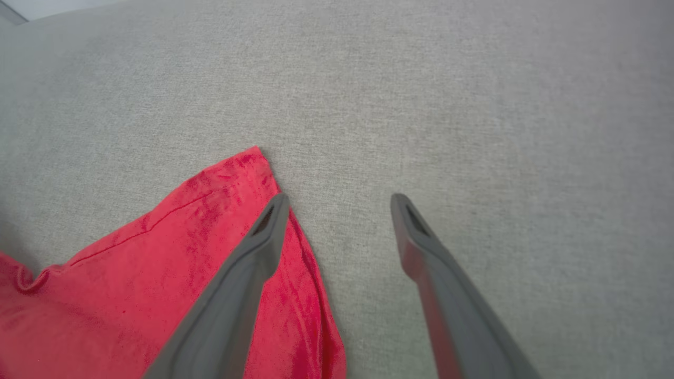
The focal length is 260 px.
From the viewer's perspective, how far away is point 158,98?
23.7cm

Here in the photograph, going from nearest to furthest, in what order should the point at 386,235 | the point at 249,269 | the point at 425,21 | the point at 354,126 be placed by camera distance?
the point at 249,269, the point at 386,235, the point at 354,126, the point at 425,21

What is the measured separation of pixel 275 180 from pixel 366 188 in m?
0.06

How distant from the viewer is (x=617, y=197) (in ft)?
0.49

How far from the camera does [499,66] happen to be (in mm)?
194

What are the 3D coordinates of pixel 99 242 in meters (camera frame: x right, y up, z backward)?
(-0.180, -0.042, -0.190)

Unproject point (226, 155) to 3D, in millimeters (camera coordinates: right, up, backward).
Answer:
(-84, 25, -199)

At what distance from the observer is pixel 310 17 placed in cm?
25.2

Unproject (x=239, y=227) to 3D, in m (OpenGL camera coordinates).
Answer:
(-0.064, -0.027, -0.173)

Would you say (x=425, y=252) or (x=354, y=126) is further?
(x=354, y=126)

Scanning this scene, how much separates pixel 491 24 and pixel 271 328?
290 mm

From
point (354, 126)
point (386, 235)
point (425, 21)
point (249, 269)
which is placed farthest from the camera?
point (425, 21)

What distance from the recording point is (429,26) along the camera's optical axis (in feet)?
0.73

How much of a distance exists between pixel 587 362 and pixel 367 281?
123 mm

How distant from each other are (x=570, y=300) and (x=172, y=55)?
0.38 metres

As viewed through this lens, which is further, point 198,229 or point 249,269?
point 198,229

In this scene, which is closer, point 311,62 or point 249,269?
point 249,269

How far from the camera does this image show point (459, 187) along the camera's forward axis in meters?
0.16

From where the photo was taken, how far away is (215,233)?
175 millimetres

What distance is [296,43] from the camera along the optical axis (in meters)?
0.24

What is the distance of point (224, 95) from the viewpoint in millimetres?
224

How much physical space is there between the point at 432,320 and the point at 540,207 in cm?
13.3

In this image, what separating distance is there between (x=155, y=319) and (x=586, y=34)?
0.39 metres
